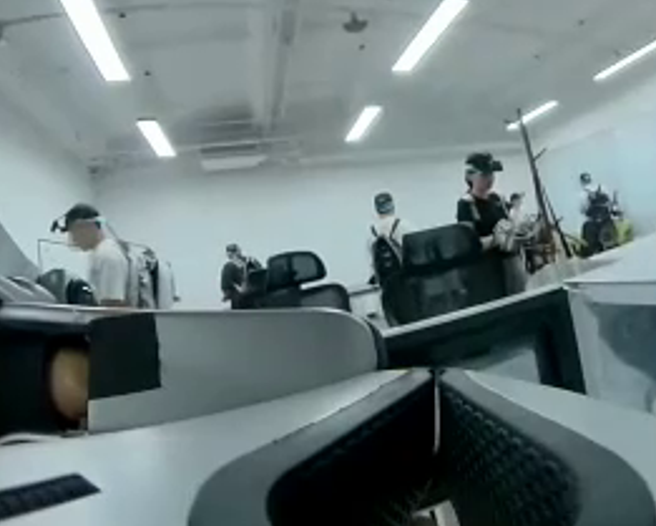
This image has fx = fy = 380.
Query: Distance of pixel [229, 212] relative to pixel [245, 66], in feet? A rough figure will do. Leave out the unit.
Result: 7
Query: Do you think pixel [624, 439] or pixel [453, 64] is closer to the camera?
Result: pixel [624, 439]
Query: Find the depth of pixel [245, 66]. (Unit: feet) A rough figure will do. Leave out the unit.
Result: 13
Query: Distance, pixel [358, 59] to pixel [624, 439], in feet? A rough figure will do. Leave out the unit.
Result: 16
Query: Looking at this photo, what's the depth of pixel [229, 212], in feet? A rough figure will do. Leave out the unit.
Result: 19
Query: What distance separates pixel [468, 391] from pixel [453, 64], in feet? A rough figure will do. Leave out the unit.
Result: 17
